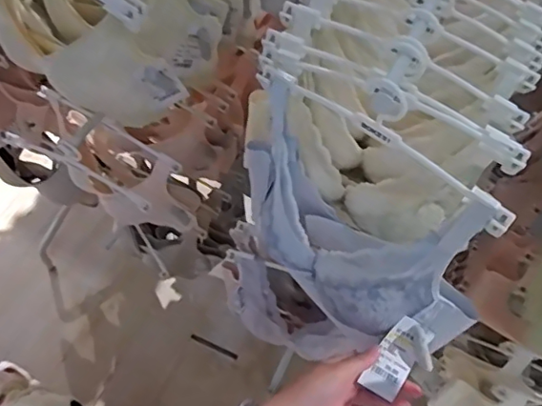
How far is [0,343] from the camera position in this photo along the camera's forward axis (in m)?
1.534

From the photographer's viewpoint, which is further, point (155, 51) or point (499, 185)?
point (499, 185)

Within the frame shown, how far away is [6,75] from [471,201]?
0.875 meters

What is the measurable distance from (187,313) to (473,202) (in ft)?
4.181

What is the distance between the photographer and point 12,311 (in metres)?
1.559

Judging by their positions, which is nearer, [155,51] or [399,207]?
[399,207]

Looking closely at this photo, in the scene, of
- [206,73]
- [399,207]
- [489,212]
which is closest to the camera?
[489,212]

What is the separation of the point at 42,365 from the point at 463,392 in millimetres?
1179

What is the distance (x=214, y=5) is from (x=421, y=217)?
39.3cm

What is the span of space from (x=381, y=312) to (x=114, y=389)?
1168 millimetres

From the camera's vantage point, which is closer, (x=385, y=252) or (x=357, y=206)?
(x=385, y=252)

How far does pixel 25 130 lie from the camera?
1.097 meters

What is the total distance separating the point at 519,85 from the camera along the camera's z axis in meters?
0.552

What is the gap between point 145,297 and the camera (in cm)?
160.7

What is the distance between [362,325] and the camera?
0.569 m

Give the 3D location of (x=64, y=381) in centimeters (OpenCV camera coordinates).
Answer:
(-57.4, 49.7, 152.0)

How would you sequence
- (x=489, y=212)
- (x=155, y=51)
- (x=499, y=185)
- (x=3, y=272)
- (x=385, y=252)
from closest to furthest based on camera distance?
1. (x=489, y=212)
2. (x=385, y=252)
3. (x=155, y=51)
4. (x=499, y=185)
5. (x=3, y=272)

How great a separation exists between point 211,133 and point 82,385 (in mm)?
937

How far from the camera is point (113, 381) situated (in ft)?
4.958

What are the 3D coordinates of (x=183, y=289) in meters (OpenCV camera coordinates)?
(-0.263, 0.260, 1.635)

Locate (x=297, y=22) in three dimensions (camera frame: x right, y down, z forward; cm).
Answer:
(2.7, -18.9, 55.6)

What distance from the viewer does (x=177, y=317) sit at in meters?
1.602

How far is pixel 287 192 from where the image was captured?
56.8 centimetres
